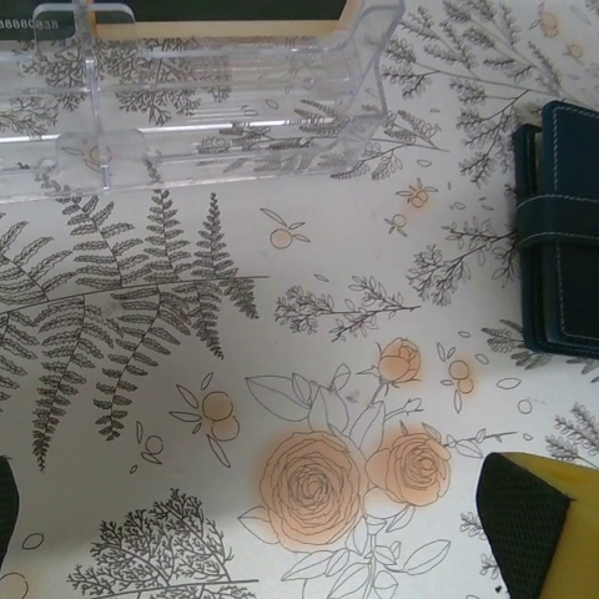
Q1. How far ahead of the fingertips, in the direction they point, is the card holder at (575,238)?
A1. 11.3 cm

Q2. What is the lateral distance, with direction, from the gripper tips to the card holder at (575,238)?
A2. Right by 13.2 cm

